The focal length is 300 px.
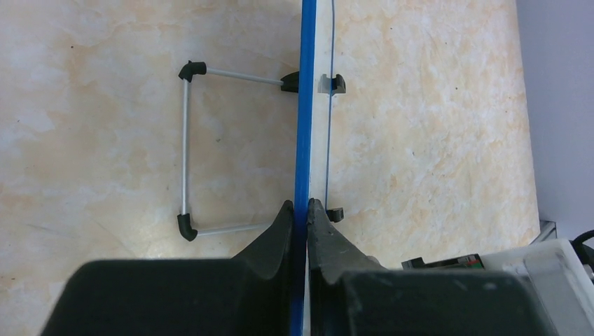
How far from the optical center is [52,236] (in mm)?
228

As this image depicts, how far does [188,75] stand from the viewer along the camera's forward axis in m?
0.275

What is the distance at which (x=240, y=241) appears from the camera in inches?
12.14

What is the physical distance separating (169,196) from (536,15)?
2.489ft

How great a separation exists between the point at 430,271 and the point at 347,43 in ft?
1.245

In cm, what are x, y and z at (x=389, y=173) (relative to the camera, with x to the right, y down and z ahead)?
(12.1, 0.8, 41.9)

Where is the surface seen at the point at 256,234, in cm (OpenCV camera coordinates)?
(-4.8, 7.0, 31.7)

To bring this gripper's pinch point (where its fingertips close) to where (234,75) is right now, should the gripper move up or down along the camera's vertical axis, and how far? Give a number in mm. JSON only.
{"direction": "up", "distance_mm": 111}

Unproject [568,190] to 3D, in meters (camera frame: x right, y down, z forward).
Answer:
(0.596, 0.049, 0.669)

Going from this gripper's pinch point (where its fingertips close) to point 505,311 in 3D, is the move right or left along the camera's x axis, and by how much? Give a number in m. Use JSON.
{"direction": "right", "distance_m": 0.021}

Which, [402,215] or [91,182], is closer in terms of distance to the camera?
[91,182]

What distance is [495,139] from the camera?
0.567 meters

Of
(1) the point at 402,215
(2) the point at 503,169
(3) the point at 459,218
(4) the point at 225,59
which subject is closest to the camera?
(4) the point at 225,59

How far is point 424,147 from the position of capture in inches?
18.01

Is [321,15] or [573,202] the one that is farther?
[573,202]

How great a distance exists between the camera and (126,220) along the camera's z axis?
25.4 centimetres

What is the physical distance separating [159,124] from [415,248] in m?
0.386

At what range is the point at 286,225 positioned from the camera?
10.9cm

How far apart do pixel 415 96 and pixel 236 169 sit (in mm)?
290

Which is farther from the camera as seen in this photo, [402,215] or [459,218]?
[459,218]

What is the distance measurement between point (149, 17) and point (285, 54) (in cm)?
13.3

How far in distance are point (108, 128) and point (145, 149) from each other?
32 mm

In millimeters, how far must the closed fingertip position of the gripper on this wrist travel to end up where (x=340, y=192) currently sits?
231

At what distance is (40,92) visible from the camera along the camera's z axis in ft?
0.726

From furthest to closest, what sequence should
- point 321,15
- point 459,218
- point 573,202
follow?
point 573,202
point 459,218
point 321,15

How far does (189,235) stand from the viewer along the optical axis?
278mm

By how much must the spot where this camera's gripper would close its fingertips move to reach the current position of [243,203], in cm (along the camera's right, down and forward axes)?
(-6.0, 1.7, 15.9)
